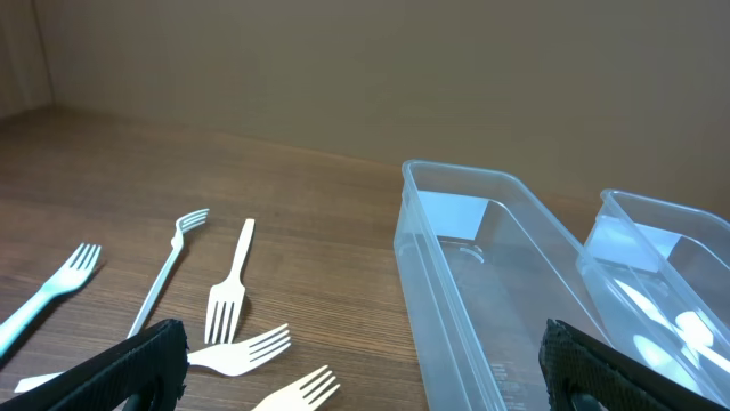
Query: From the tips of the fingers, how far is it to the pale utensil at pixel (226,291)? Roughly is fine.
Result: approx 0.25 meters
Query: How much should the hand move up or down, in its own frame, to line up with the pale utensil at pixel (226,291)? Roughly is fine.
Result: 0.13 meters down
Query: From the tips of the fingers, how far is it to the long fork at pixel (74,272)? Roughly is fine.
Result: approx 0.33 meters
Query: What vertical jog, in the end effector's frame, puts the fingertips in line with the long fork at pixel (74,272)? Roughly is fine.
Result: 0.11 meters down
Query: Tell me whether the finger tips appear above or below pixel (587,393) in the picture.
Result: above
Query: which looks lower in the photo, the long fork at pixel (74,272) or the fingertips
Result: the fingertips
